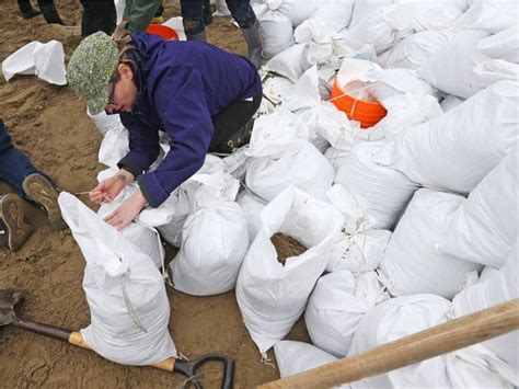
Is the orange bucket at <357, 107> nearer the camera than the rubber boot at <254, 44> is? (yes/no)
Yes.
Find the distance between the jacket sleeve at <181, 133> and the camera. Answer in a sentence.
I'd estimate 2.04 meters.
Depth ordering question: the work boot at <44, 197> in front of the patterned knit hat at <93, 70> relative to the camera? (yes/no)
No.
